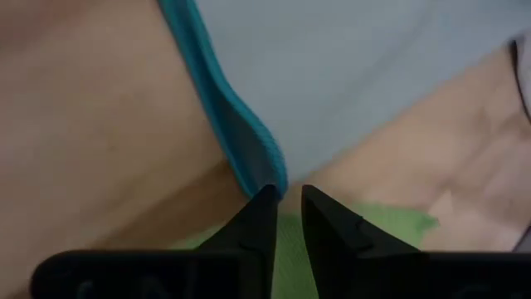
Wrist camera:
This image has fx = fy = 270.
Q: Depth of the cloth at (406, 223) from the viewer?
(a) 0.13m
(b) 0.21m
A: (b) 0.21m
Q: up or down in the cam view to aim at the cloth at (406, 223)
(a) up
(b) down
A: (b) down
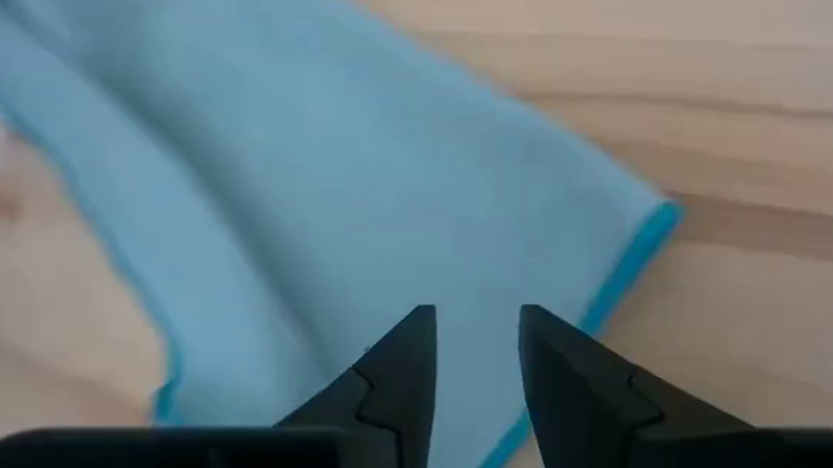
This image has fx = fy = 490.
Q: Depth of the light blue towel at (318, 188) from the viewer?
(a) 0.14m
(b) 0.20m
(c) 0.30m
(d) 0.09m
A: (b) 0.20m
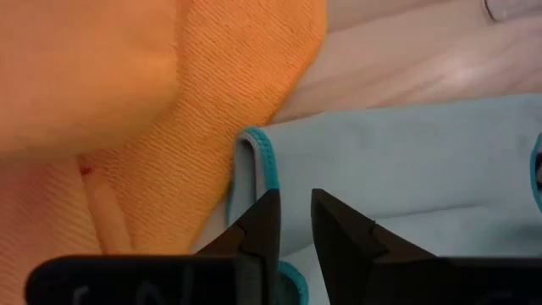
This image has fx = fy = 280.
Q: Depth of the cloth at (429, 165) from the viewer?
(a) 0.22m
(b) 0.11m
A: (a) 0.22m
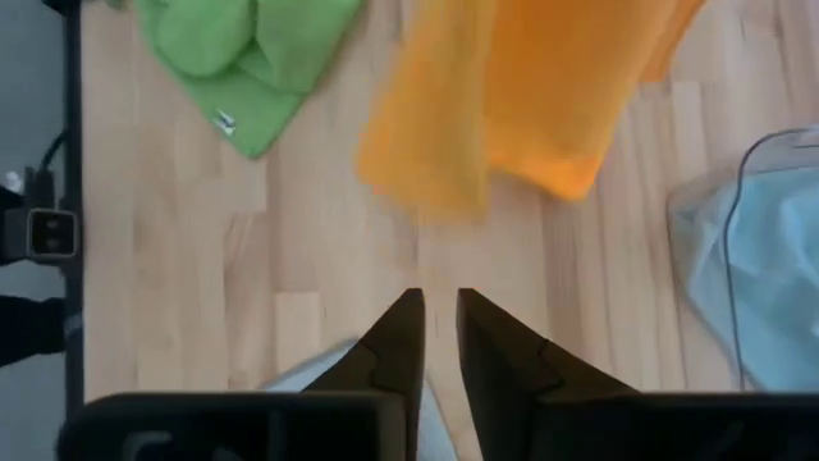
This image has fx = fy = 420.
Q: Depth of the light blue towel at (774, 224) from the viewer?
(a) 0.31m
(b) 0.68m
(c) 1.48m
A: (a) 0.31m
